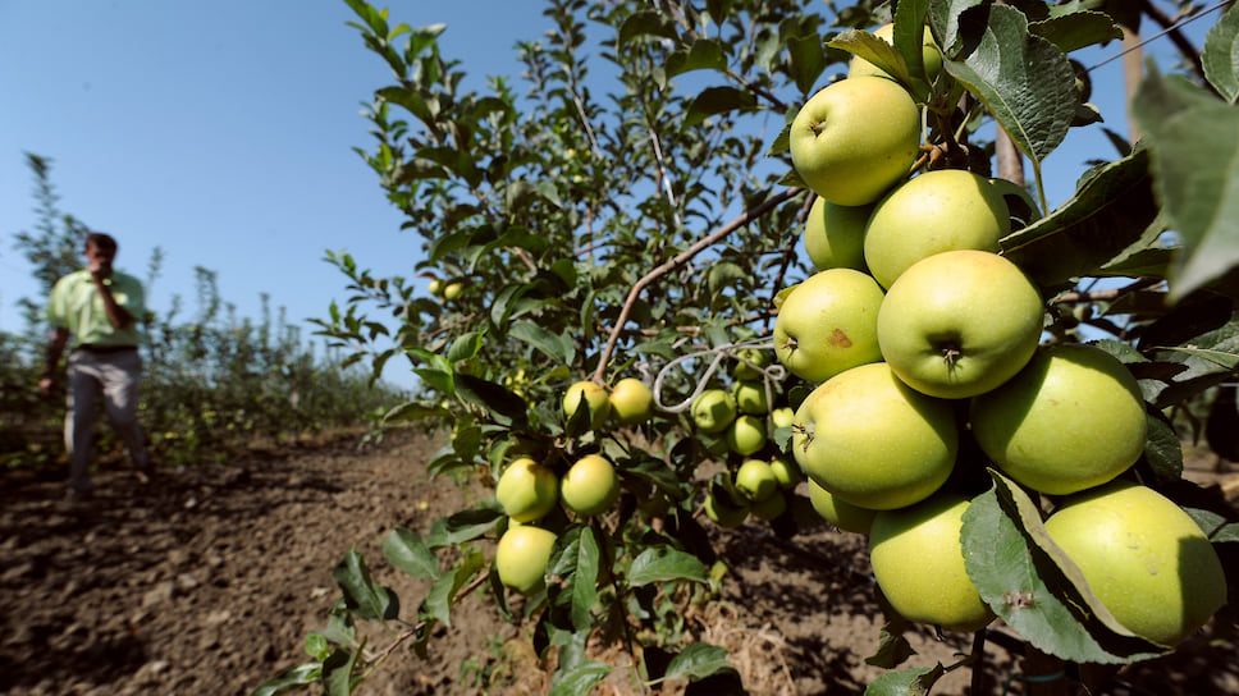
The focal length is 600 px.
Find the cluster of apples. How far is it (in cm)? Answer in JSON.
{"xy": [958, 383], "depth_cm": 26.0}
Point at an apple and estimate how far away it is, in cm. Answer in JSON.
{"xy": [1142, 559], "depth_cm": 24.3}
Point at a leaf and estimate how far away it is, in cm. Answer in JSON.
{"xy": [1039, 582], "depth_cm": 25.0}
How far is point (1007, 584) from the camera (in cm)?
25.0
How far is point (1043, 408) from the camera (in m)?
0.26
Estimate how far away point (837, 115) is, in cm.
29.6
